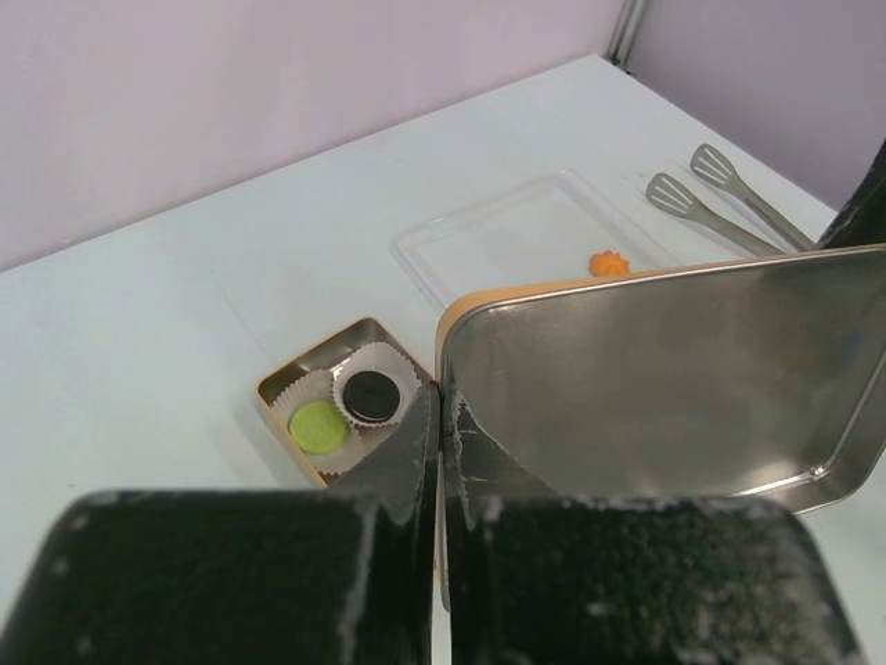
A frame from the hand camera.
<question>So which is further, the green cookie at (319, 428) or the orange cookie at (607, 263)?</question>
<answer>orange cookie</answer>
